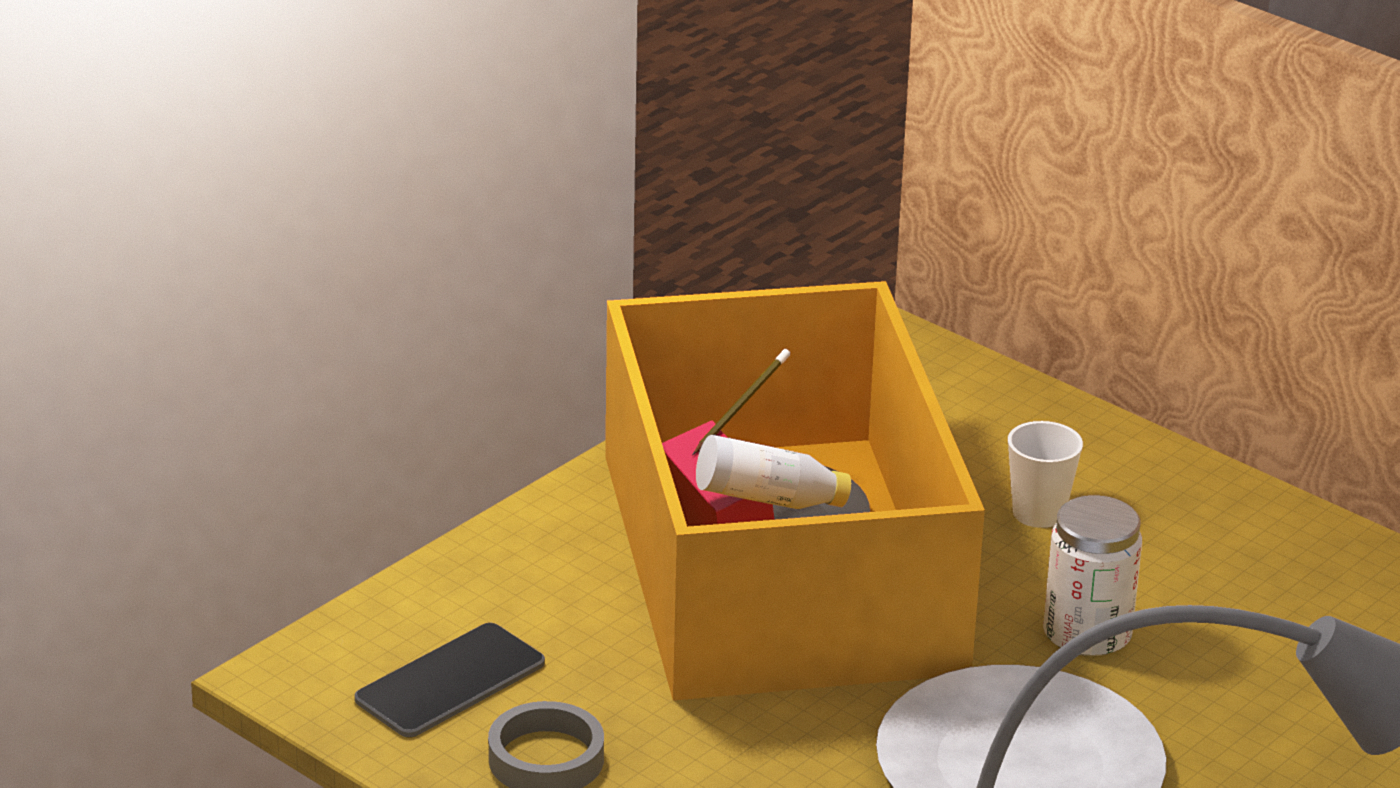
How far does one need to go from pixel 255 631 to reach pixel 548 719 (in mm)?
690

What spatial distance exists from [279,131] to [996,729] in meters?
0.90

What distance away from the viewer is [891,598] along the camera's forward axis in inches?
116.75

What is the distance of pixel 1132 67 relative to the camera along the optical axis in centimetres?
331.4

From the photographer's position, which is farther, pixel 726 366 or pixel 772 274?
pixel 772 274

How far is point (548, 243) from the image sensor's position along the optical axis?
12.068 ft

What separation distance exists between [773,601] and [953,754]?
0.20m

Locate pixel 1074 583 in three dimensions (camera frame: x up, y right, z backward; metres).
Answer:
(-0.162, 0.320, -3.009)

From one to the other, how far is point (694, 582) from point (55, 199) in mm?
678

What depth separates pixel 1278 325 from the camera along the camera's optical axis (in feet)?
10.89

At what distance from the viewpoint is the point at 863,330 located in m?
3.26

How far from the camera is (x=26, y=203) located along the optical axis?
3.08 m

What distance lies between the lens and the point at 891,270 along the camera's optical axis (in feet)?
16.69

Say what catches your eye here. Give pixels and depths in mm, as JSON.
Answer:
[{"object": "cup", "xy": [1042, 470], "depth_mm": 3172}, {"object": "bottle", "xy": [768, 475], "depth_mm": 3030}]

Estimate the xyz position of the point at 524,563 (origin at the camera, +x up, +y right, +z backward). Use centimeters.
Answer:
(-15.1, -15.7, -314.9)

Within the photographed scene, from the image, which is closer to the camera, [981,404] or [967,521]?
[967,521]

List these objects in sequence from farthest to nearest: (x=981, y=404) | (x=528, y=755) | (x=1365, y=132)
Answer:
1. (x=981, y=404)
2. (x=1365, y=132)
3. (x=528, y=755)

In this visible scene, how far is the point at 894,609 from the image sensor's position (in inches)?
117.02
